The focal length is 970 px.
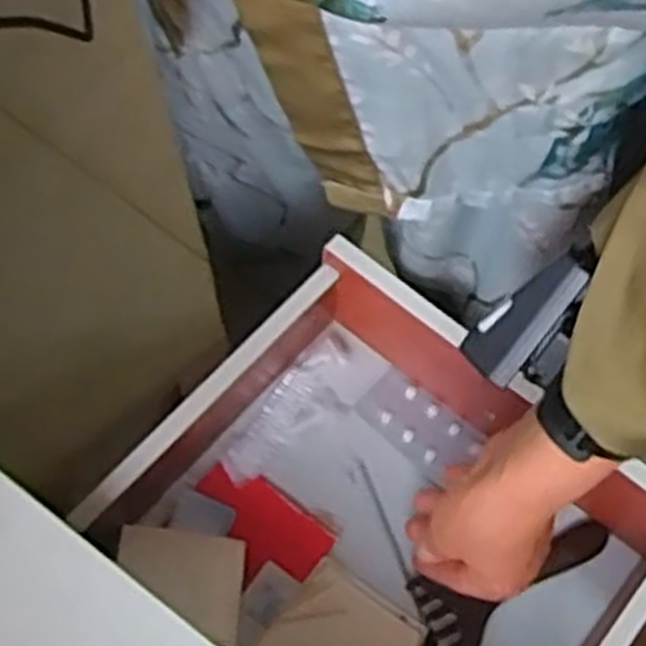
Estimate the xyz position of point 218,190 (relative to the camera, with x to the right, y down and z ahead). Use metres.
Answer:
(-0.076, -0.098, 0.744)

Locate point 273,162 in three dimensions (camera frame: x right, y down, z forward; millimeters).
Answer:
(-29, -98, 608)

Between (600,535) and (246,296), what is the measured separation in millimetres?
510

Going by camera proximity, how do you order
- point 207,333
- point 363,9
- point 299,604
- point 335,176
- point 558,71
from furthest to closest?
point 207,333, point 299,604, point 335,176, point 558,71, point 363,9

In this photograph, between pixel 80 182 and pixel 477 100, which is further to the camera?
pixel 80 182

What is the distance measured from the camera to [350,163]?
1.477ft

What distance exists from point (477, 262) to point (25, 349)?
92.0 cm

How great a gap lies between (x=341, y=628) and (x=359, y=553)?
4.7 cm

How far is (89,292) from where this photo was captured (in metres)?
1.40

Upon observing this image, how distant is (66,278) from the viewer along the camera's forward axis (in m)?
1.38

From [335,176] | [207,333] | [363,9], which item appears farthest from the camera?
[207,333]

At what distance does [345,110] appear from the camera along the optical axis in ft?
1.35

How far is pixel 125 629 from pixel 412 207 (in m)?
0.25

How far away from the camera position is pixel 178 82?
61.6 cm

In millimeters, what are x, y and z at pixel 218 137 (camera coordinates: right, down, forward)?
(-68, -124, 670)

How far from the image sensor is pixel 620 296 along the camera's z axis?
38.3 centimetres

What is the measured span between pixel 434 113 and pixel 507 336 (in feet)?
0.34

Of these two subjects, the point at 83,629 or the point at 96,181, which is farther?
the point at 96,181

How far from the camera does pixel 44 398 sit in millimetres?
1316

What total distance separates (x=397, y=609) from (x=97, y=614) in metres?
0.18

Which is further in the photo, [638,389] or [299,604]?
[299,604]

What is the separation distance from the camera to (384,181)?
450 millimetres

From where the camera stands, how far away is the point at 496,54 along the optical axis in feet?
1.17
